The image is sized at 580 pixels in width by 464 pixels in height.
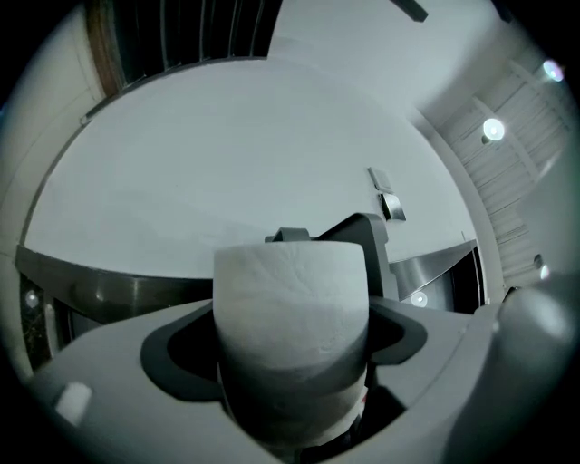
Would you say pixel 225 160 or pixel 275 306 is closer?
pixel 275 306

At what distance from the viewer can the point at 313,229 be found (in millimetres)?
255

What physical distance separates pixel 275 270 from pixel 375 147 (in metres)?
0.680

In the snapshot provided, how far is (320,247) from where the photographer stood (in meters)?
0.065

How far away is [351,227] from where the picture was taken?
12.6 cm

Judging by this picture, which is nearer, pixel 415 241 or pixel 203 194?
pixel 203 194

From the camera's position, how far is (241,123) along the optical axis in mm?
288

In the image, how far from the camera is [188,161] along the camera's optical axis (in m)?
0.218

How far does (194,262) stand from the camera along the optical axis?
178 millimetres

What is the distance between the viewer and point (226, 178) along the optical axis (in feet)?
0.763

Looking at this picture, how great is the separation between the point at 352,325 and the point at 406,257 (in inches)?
16.00

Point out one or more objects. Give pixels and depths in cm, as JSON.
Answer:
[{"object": "toilet paper roll", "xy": [291, 290], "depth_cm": 6.1}]

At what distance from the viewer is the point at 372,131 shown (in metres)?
0.539

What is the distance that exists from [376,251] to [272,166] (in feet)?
0.841

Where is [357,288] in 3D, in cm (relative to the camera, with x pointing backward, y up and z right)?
(-6.6, -3.1, 3.6)

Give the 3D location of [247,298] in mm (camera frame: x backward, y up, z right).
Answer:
(-60, -33, -20)

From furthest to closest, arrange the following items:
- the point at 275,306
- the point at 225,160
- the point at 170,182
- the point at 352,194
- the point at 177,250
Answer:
the point at 352,194 > the point at 225,160 > the point at 170,182 > the point at 177,250 > the point at 275,306

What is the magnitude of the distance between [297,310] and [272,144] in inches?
13.43
